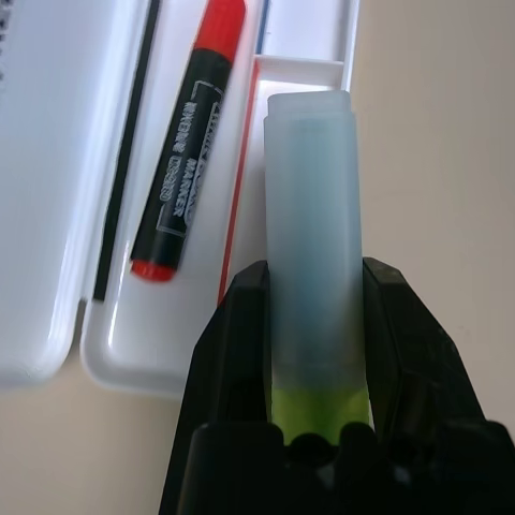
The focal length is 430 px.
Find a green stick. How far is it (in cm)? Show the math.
Location: (312, 258)
Edge pixels: (269, 269), (362, 265)
Size in pixels = sqrt((362 - 269)**2 + (269 - 265)**2) = 93 px
Actual size ~ 2.5 cm
Distance from the camera = focal length * actual size / size in pixels = 430 * 2.5 / 93 = 11.6 cm
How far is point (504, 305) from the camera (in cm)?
16.5
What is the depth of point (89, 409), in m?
0.166
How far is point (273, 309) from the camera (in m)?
0.115
